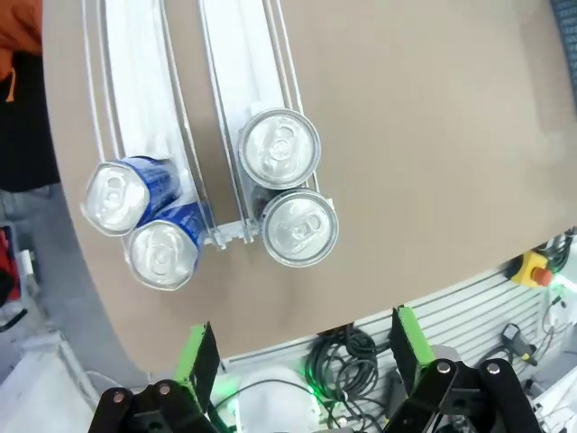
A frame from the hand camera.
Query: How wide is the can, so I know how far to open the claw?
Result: Approx. 5.4 cm.
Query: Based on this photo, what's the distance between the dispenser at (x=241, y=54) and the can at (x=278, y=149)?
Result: Approx. 18.1 cm.
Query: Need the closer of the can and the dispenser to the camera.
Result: The can.
